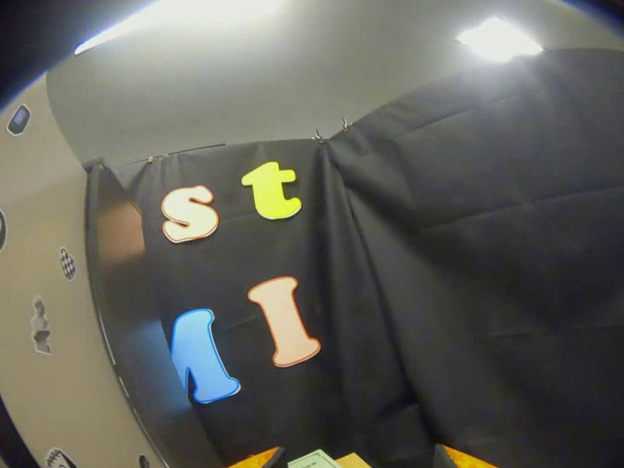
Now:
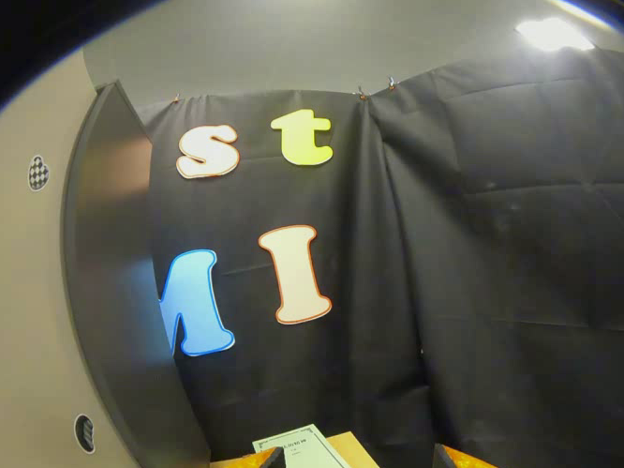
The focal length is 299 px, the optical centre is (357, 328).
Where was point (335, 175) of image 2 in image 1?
[307, 225]
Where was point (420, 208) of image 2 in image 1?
[385, 247]
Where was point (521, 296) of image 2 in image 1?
[485, 314]
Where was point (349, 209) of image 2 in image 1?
[323, 256]
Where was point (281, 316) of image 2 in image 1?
[277, 360]
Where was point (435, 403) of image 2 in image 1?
[427, 418]
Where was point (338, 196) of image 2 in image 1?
[312, 245]
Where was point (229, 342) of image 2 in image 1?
[235, 388]
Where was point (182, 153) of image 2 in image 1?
[166, 217]
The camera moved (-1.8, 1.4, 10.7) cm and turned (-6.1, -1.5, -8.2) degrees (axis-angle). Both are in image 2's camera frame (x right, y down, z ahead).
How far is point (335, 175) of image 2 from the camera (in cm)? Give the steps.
Same point in image 1: (307, 225)
Lens distortion: too large to triangulate
Depth ≈ 83.2 cm
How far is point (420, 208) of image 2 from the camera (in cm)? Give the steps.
Same point in image 1: (385, 247)
Lens distortion: too large to triangulate
Depth ≈ 77.0 cm
